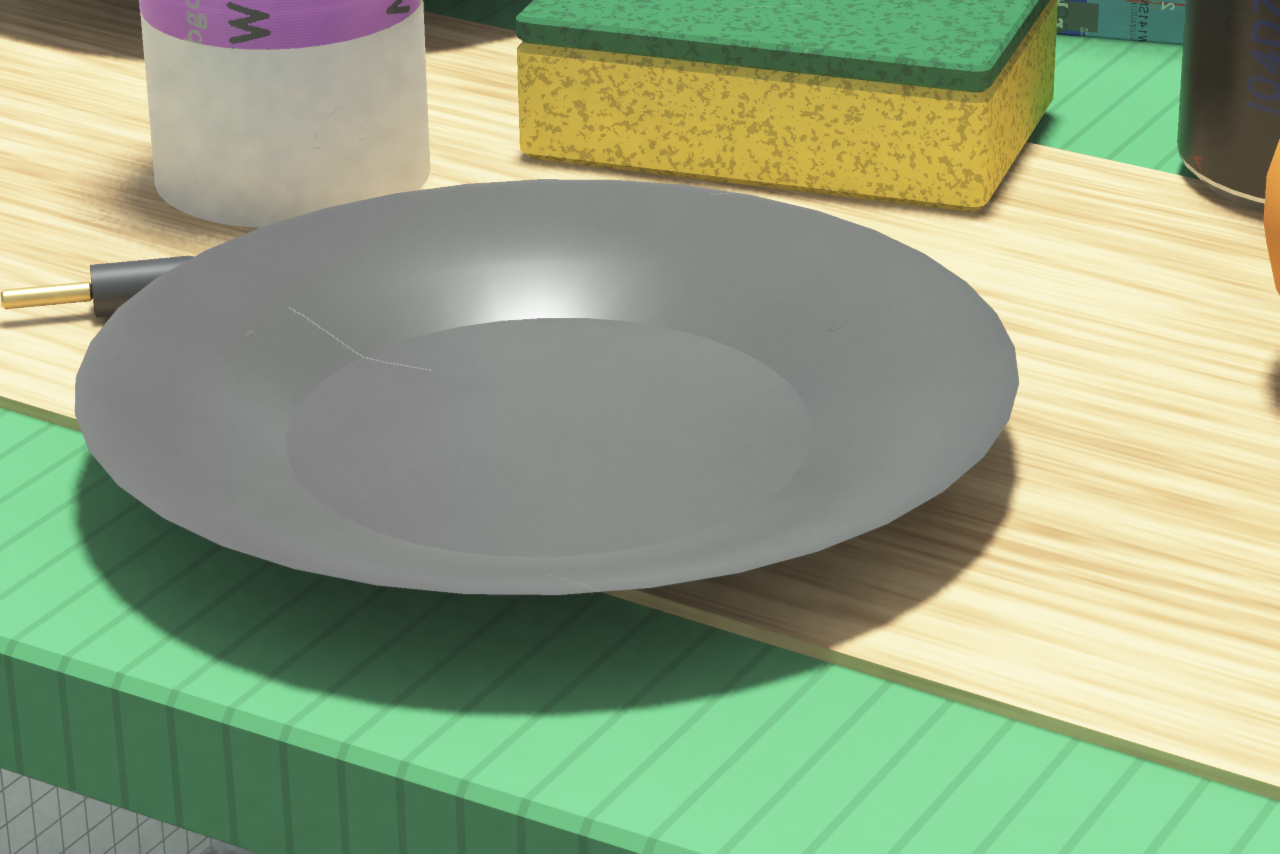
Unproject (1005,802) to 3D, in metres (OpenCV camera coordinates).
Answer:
(0.057, 0.058, 0.540)

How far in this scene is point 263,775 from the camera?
568 millimetres

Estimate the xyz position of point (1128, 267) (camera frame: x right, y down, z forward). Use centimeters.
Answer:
(9.9, -3.2, 71.1)

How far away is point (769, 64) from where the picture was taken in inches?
28.94

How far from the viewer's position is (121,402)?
62.6 cm

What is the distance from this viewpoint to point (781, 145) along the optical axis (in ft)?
2.436

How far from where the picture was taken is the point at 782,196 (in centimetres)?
74.6

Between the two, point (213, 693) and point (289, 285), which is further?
point (289, 285)

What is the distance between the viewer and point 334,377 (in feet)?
2.169

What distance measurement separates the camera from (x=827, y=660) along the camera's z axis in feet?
1.896

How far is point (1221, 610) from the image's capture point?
0.586m

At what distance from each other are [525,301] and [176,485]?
0.360 feet

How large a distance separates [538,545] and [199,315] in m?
0.099

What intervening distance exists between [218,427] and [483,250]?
85 millimetres

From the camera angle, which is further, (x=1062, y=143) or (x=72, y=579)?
(x=1062, y=143)

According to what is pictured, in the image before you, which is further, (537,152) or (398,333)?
(537,152)

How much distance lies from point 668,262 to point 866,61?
7.1 cm
